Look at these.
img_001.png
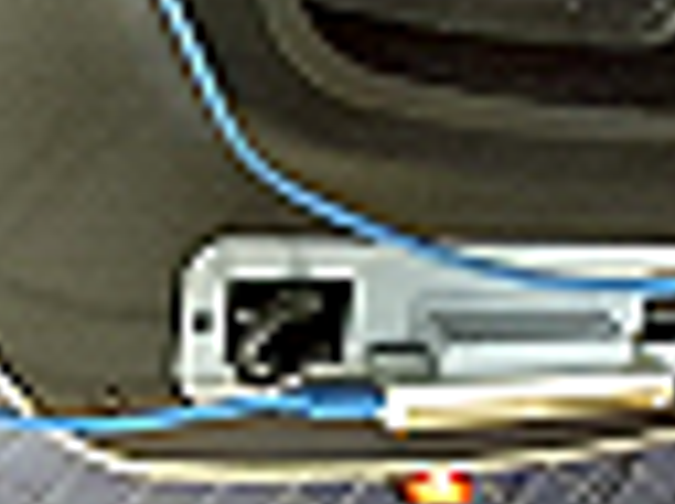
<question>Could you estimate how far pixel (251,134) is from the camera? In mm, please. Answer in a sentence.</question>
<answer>From where the picture was taken, pixel (251,134) is about 274 mm away.</answer>
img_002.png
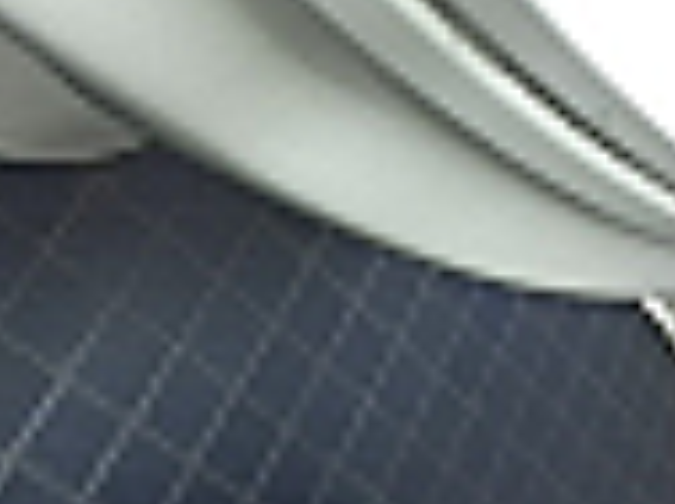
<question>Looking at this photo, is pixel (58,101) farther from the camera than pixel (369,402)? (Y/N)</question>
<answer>N</answer>
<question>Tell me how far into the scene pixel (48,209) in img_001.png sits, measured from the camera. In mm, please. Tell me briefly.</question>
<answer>Pixel (48,209) in img_001.png is at a depth of 269 mm.</answer>
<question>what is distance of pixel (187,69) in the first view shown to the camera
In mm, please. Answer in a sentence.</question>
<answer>Relative to the camera, pixel (187,69) in the first view shown sits at a depth of 268 mm.</answer>
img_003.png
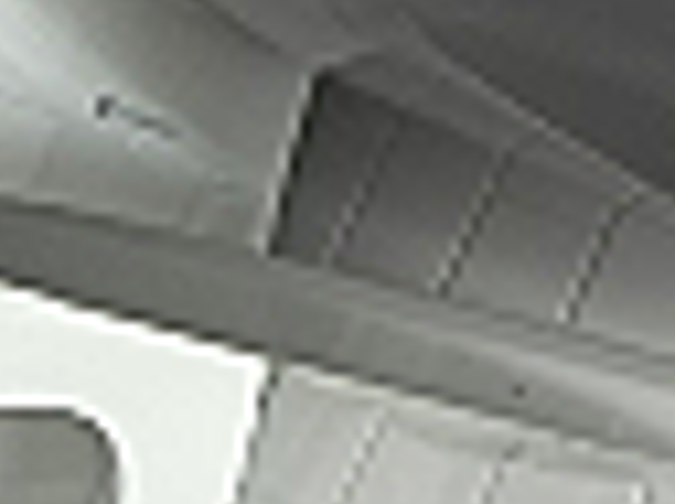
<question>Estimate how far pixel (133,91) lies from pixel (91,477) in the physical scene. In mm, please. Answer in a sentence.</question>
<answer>The vector from pixel (91,477) to pixel (133,91) has a length of 184 mm.</answer>
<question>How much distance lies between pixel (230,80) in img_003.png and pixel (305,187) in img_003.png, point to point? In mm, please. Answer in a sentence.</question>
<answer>Measured point to point, pixel (230,80) in img_003.png and pixel (305,187) in img_003.png are 232 mm apart.</answer>
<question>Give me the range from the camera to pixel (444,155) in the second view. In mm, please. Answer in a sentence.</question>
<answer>In camera coordinates, pixel (444,155) in the second view has a depth of 183 mm.</answer>
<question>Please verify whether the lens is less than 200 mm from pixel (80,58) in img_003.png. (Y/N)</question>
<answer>N</answer>
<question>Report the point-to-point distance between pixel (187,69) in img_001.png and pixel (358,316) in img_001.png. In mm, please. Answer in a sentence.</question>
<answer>Measured point to point, pixel (187,69) in img_001.png and pixel (358,316) in img_001.png are 94 mm apart.</answer>
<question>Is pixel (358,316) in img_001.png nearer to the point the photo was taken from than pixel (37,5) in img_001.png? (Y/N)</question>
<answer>N</answer>
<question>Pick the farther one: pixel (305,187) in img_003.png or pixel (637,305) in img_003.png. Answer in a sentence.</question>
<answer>Between pixel (305,187) in img_003.png and pixel (637,305) in img_003.png, the greater distance from the camera belongs to pixel (305,187) in img_003.png.</answer>
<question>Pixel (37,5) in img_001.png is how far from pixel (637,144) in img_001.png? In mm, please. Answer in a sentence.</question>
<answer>The vector from pixel (637,144) in img_001.png to pixel (37,5) in img_001.png has a length of 197 mm.</answer>
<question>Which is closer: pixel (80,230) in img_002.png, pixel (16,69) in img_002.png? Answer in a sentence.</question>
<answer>Out of pixel (80,230) in img_002.png and pixel (16,69) in img_002.png, closest to the camera is pixel (16,69) in img_002.png.</answer>
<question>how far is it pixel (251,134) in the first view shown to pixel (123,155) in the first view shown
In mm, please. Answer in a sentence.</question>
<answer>Pixel (251,134) in the first view shown and pixel (123,155) in the first view shown sit about 35 mm from each other.</answer>
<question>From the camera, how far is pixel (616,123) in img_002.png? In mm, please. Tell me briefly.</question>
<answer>The depth of pixel (616,123) in img_002.png is 153 mm.</answer>
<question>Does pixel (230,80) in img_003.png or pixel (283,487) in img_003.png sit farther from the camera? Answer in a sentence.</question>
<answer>Between pixel (283,487) in img_003.png and pixel (230,80) in img_003.png, the one that lies farther from the camera is pixel (283,487) in img_003.png.</answer>
